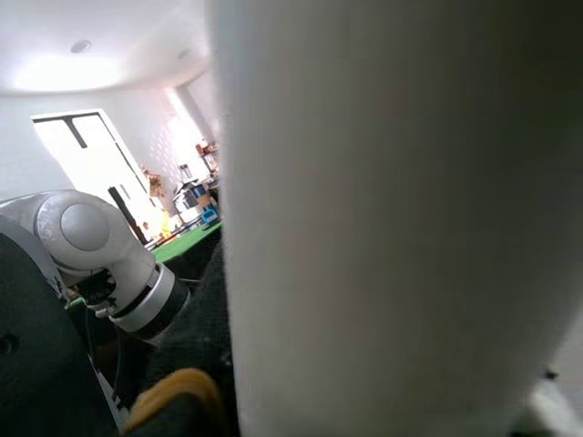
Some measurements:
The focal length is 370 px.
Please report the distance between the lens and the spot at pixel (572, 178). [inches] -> 1.8 in.
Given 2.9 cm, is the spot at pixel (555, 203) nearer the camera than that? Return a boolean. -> False
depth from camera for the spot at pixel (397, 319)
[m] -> 0.053 m.
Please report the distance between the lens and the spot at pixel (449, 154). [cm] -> 4.4 cm.
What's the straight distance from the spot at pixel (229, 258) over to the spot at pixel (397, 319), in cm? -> 2.8 cm.
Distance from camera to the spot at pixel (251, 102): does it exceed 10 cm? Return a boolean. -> False
